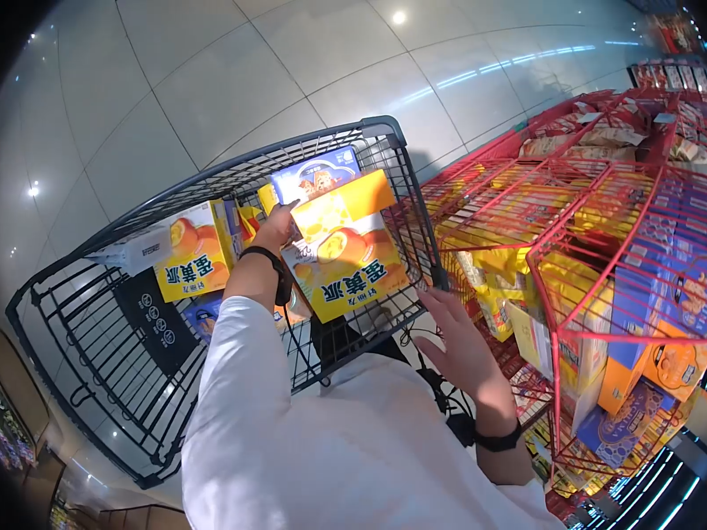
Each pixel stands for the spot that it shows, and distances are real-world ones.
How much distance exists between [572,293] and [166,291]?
88.2 centimetres

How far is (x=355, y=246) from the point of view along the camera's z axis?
23.74 inches

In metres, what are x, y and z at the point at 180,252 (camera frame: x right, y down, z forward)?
(-0.428, -0.034, 0.569)

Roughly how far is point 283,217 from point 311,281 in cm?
16.0

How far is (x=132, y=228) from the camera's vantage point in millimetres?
468

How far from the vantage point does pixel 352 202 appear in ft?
1.556

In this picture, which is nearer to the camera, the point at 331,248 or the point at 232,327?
the point at 232,327

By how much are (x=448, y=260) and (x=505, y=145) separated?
2.436 ft

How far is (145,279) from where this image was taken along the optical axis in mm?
549

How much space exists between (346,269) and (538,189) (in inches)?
21.03

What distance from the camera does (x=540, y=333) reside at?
295mm

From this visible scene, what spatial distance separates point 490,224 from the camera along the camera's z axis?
55.9 cm

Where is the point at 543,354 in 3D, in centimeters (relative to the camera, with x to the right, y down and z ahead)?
(27.6, 13.1, 31.0)

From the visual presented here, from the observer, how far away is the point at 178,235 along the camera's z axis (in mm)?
554

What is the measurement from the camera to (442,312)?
360 millimetres

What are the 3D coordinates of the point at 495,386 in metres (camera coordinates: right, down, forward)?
(0.184, 0.159, 0.294)

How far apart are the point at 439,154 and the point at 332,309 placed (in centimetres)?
106.0

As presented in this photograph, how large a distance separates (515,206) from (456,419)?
493mm

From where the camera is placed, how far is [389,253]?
61.5 cm
